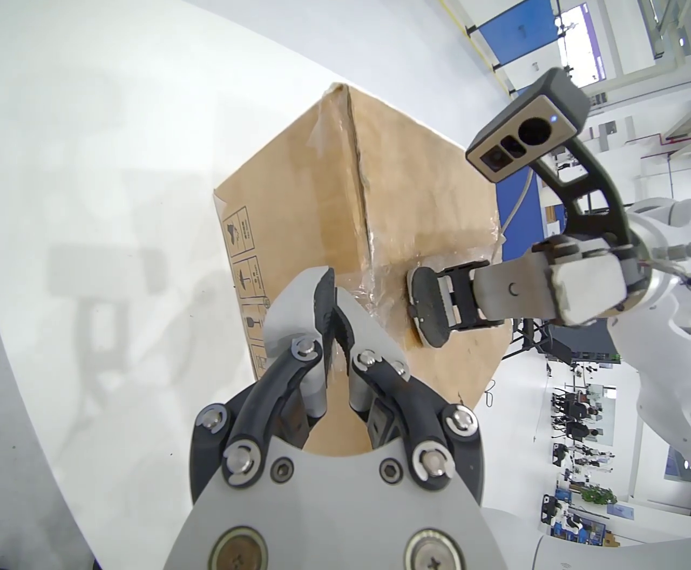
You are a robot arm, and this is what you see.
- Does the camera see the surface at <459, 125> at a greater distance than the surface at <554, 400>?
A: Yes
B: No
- B
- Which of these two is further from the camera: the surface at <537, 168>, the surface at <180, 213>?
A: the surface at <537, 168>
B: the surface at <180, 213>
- B
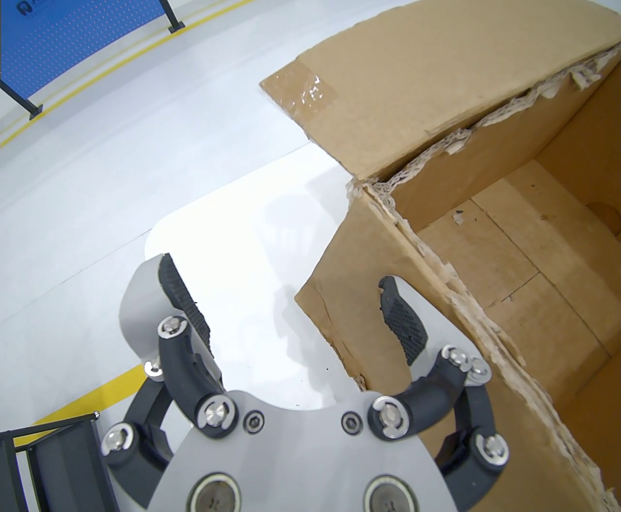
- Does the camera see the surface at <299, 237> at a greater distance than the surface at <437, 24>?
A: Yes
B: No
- A
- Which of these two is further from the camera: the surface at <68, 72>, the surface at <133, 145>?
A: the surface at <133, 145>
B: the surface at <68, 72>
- B
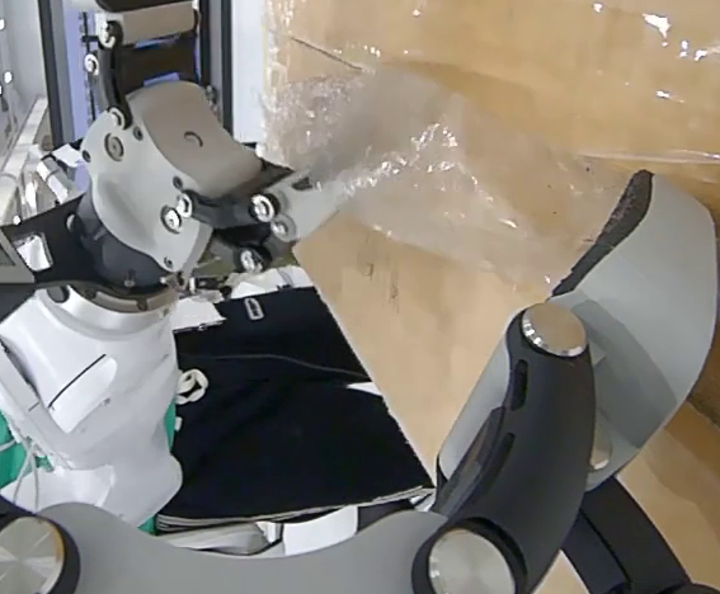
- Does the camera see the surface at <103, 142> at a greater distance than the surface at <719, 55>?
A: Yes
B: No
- A
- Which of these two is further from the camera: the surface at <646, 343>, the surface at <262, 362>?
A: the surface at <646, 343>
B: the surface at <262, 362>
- B
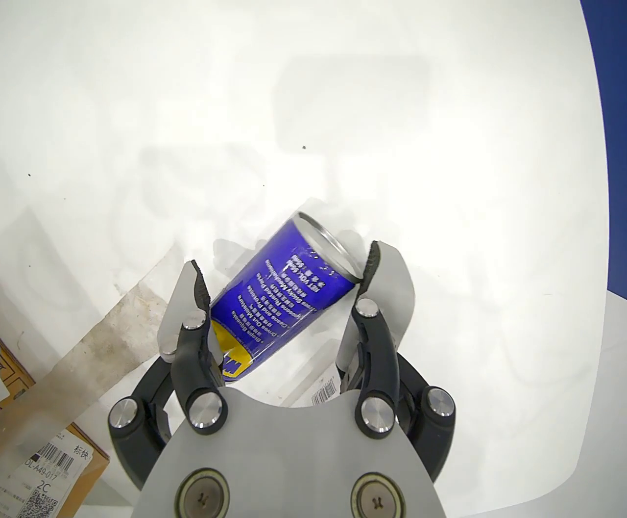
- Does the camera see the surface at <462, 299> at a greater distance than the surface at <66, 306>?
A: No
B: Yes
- A
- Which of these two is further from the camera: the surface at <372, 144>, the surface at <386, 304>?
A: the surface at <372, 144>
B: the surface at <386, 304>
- A
